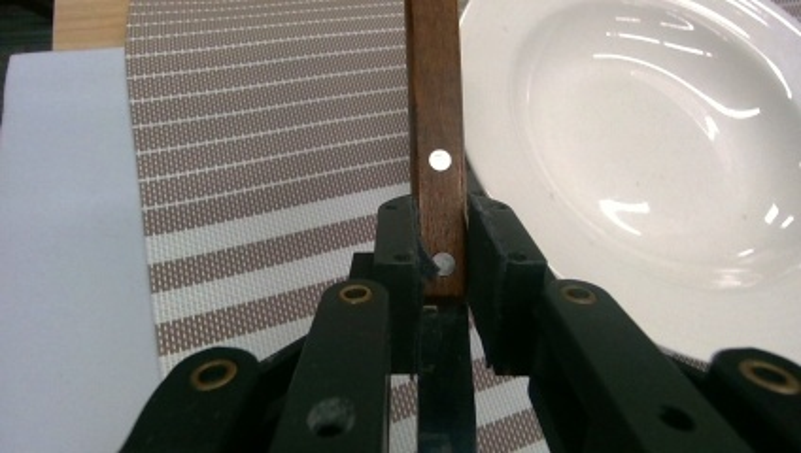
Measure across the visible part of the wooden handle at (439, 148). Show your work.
True size ≈ 1.3 cm
Edge pixels: (412, 150), (461, 147)
Size in pixels = √((461 - 412)² + (150 - 147)²) = 49 px
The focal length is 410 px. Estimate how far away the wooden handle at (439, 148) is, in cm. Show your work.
Distance from the camera = focal length × true size / size in pixels = 410 × 1.3 / 49 = 10.9 cm
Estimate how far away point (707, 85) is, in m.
0.215
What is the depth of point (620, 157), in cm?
19.8
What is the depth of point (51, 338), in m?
0.140
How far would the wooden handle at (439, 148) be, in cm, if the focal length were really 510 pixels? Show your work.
Distance from the camera = focal length × true size / size in pixels = 510 × 1.3 / 49 = 13.5 cm
